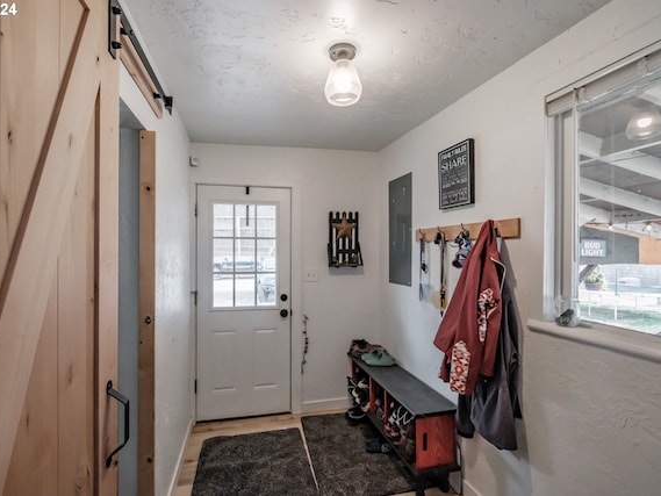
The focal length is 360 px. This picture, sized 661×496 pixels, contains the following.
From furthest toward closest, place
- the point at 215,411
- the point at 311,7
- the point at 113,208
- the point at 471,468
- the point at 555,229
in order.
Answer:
the point at 215,411
the point at 471,468
the point at 555,229
the point at 311,7
the point at 113,208

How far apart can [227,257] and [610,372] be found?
2.62 metres

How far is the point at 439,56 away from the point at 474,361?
1437 millimetres

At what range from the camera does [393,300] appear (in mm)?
3016

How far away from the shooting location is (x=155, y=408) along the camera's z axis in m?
1.74

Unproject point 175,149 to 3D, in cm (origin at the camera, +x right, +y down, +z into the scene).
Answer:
(-100, -64, 233)

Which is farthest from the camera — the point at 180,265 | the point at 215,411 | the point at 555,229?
the point at 215,411

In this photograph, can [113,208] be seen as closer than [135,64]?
Yes

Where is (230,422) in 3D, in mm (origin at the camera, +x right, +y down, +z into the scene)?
(-832, 1455, 2990)

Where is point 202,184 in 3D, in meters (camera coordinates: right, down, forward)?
(-1.06, -0.53, 2.99)

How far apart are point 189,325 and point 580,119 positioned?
287cm

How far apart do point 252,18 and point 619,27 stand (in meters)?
1.33

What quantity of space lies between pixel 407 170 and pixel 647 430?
2.06m

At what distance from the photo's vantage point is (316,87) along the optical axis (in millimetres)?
1960

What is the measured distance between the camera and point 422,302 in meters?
2.53

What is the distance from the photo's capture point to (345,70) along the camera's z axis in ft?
4.96

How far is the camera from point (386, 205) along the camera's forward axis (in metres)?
3.14

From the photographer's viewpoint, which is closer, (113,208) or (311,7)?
(113,208)

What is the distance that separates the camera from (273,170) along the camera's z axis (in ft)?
10.2

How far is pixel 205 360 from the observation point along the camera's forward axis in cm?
299

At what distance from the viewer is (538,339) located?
1.57 metres

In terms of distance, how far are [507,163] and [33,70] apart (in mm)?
1803
